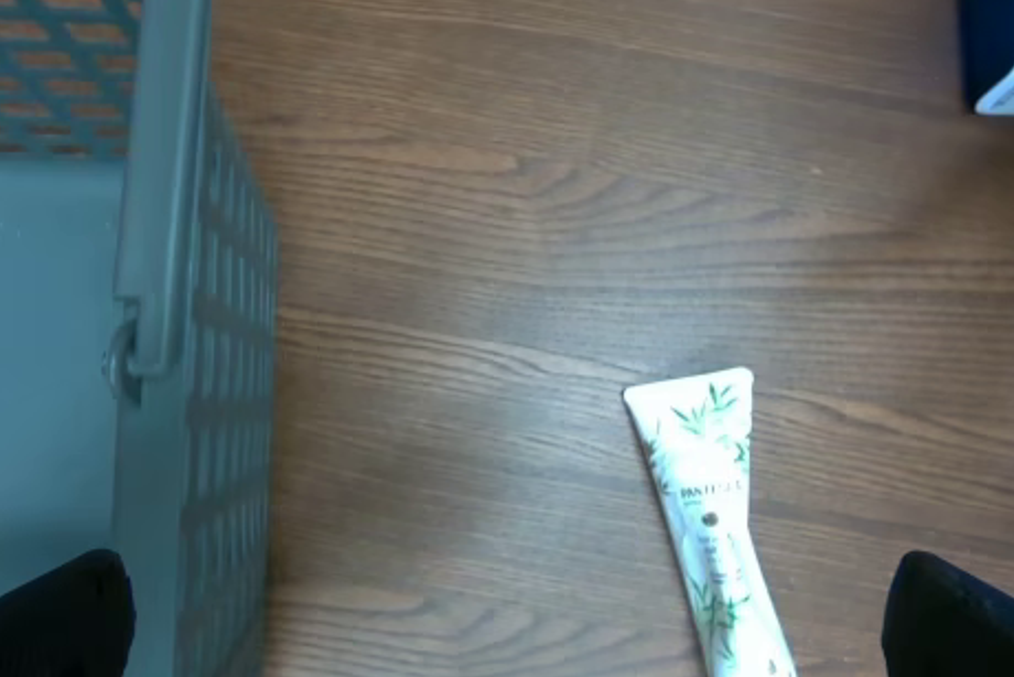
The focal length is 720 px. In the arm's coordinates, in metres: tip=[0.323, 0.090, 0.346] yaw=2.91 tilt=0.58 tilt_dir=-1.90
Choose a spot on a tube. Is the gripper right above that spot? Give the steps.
Tube: pixel (693, 413)
Going straight down, the gripper lands at: (455, 459)
Offset right in the image ≈ 0.143 m
Offset up in the image ≈ 0.031 m
Image right, in the arm's axes = (cos(yaw), sin(yaw)) = (cos(2.91), sin(2.91)) = (-0.973, 0.230)
Image up, in the arm's axes = (-sin(yaw), cos(yaw)) = (-0.230, -0.973)
Move = offset right × image right + offset up × image up = 0.143 × (-0.973, 0.230) + 0.031 × (-0.230, -0.973) = (-0.146, 0.003) m
New position = tip + move = (0.323, 0.090) + (-0.146, 0.003) = (0.177, 0.093) m
Length of the move = √((-0.146)² + 0.003²) = 0.146 m
Lined up (within 0.02 m)? 0.146 ≥ 0.02, so no
